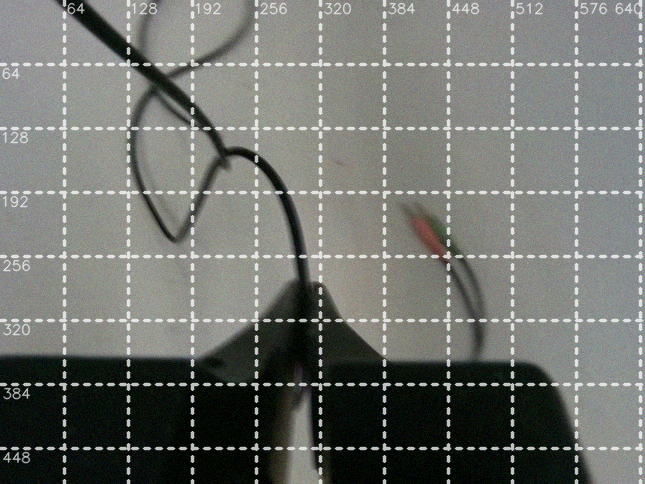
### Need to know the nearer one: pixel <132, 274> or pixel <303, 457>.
pixel <303, 457>

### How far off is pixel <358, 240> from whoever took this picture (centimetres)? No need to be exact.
26 centimetres

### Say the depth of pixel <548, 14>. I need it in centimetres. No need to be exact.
28 centimetres

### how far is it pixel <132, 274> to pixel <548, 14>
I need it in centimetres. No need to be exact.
34 centimetres

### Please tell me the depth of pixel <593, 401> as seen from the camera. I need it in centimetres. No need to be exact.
25 centimetres

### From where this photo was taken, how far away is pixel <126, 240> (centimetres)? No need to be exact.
25 centimetres

